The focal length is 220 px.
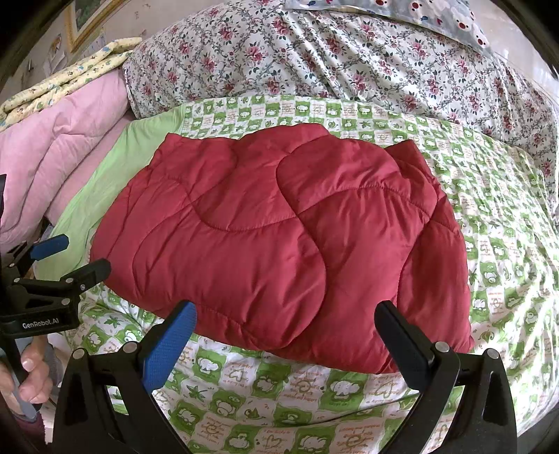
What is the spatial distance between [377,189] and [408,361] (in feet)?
0.58

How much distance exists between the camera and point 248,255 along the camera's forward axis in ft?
0.58

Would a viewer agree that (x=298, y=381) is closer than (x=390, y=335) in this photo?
No

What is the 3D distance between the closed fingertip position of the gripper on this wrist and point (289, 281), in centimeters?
3.6

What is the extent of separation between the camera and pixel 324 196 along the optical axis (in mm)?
201

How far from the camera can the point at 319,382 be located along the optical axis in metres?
0.17

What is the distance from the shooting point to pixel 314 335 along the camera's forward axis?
0.15 meters

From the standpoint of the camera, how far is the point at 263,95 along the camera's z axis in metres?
0.49

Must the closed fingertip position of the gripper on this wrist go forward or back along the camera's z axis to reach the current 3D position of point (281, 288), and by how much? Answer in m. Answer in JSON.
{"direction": "forward", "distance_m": 0.033}

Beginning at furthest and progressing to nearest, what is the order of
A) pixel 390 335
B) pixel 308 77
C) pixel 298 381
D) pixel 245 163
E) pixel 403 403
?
pixel 308 77, pixel 245 163, pixel 298 381, pixel 403 403, pixel 390 335

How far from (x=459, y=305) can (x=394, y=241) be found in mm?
85

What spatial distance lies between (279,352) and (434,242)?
0.572 feet

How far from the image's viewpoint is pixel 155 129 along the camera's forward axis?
57.6 cm

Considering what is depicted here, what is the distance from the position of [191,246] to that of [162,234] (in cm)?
4.9

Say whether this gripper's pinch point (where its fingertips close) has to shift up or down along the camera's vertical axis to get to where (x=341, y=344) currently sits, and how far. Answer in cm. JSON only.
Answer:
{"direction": "down", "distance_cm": 4.1}

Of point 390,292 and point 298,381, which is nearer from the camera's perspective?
point 390,292

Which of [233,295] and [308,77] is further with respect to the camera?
[308,77]

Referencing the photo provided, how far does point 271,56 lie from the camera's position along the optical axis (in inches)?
15.73

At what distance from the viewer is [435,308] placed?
13.4 centimetres

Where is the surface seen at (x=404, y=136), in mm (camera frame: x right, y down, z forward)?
(278, -237, 398)

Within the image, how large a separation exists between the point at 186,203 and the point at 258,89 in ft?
1.50

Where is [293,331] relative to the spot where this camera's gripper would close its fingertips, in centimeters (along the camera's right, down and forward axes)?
(0.6, 3.4, 2.4)

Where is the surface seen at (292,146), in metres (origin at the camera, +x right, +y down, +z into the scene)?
(0.011, -0.121, 0.261)

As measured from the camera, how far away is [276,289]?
16.2 cm

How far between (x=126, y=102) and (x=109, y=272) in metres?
0.80

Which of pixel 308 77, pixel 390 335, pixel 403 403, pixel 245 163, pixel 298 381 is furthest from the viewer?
pixel 308 77

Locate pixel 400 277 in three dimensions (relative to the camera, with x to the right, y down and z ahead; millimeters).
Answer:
(99, 32, 161)
